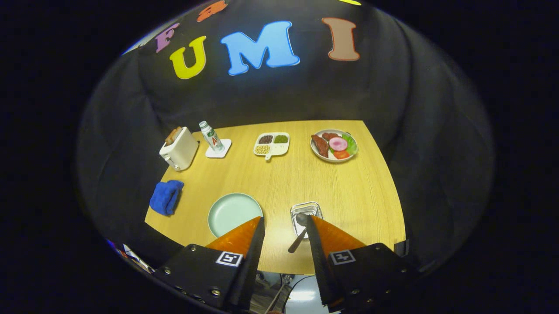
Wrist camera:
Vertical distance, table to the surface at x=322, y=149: 2.8 cm.
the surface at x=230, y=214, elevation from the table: 0.0 cm.
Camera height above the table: 44.0 cm.
